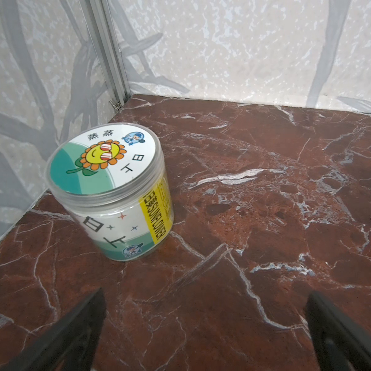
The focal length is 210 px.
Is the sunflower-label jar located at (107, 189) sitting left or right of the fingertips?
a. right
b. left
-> b
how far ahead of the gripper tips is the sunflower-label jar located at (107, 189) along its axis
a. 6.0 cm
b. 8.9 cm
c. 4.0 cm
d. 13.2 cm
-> a
